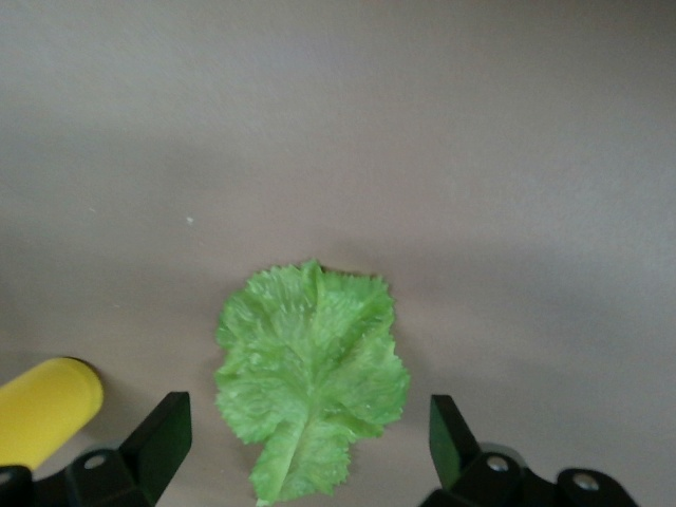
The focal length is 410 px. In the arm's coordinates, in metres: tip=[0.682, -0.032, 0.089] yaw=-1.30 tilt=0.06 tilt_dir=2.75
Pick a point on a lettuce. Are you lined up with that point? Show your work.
Lettuce: at (313, 379)
Going straight down, the gripper lands at: (325, 335)
Gap right in the picture ≈ -0.009 m
Gap up in the picture ≈ -0.028 m
Picture right, in the arm's axes = (cos(yaw), sin(yaw)) = (cos(-1.30), sin(-1.30)) = (0.267, -0.964)
Picture up, in the arm's axes = (-sin(yaw), cos(yaw)) = (0.964, 0.267)
Move = gap right × picture right + gap up × picture up = -0.009 × (0.267, -0.964) + (-0.028) × (0.964, 0.267) = (-0.029, 0.001) m
Target = tip + move = (0.682, -0.032) + (-0.029, 0.001) = (0.653, -0.031) m
Distance to move = √((-0.029)² + 0.001²) = 0.029 m
Lined up (within 0.02 m)? 0.029 ≥ 0.02, so no
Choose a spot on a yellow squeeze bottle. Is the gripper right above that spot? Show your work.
Yellow squeeze bottle: at (55, 398)
Going straight down, the gripper lands at: (325, 335)
Gap right in the picture ≈ -0.153 m
Gap up in the picture ≈ -0.030 m
Picture right, in the arm's axes = (cos(yaw), sin(yaw)) = (cos(-1.30), sin(-1.30)) = (0.267, -0.964)
Picture up, in the arm's axes = (-sin(yaw), cos(yaw)) = (0.964, 0.267)
Move = gap right × picture right + gap up × picture up = -0.153 × (0.267, -0.964) + (-0.030) × (0.964, 0.267) = (-0.070, 0.139) m
Target = tip + move = (0.682, -0.032) + (-0.070, 0.139) = (0.612, 0.107) m
Distance to move = √((-0.070)² + 0.139²) = 0.156 m
Lined up (within 0.02 m)? 0.156 ≥ 0.02, so no
